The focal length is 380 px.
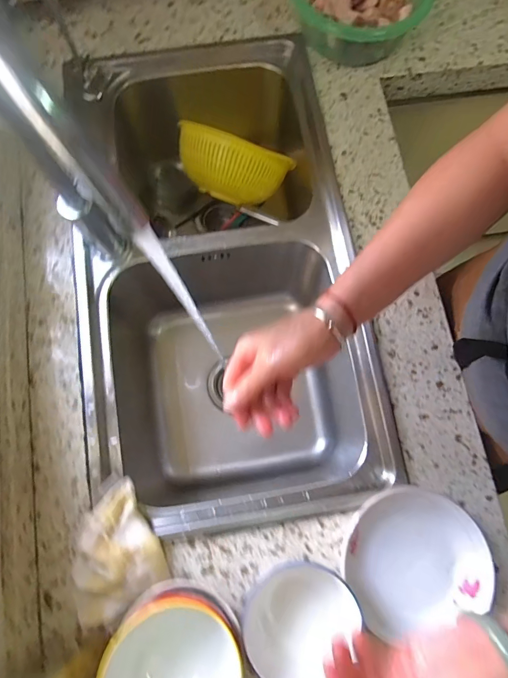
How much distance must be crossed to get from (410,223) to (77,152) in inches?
10.00

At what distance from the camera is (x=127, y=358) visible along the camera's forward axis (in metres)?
0.669

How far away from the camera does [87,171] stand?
255mm

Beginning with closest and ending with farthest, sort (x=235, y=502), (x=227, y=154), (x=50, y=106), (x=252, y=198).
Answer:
(x=50, y=106)
(x=235, y=502)
(x=227, y=154)
(x=252, y=198)

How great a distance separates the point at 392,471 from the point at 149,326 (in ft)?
1.553

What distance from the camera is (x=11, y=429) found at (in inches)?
17.77

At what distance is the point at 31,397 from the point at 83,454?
10.4cm

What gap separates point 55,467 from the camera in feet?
1.569

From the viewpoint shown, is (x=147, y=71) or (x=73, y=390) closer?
(x=73, y=390)

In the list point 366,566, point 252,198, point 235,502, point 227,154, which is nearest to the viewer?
point 366,566

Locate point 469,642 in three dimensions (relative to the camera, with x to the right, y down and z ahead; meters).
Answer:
(0.150, 0.215, 0.247)

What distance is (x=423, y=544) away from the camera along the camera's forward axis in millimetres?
438

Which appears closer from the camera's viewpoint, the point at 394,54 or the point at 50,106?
the point at 50,106

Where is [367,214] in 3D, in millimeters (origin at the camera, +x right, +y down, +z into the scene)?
(171, -180, 580)

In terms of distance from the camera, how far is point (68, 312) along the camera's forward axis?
1.764 feet

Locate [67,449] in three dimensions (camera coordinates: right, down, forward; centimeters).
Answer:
(-24.2, 14.8, 48.1)

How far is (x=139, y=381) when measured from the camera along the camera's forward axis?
2.213 ft

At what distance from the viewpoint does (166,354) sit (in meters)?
0.709

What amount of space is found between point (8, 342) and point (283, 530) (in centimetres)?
41.9

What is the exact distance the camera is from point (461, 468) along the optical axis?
47.9cm

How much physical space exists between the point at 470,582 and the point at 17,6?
104.4cm

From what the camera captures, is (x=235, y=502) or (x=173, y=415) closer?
(x=235, y=502)

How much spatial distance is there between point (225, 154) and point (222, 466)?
52.4cm
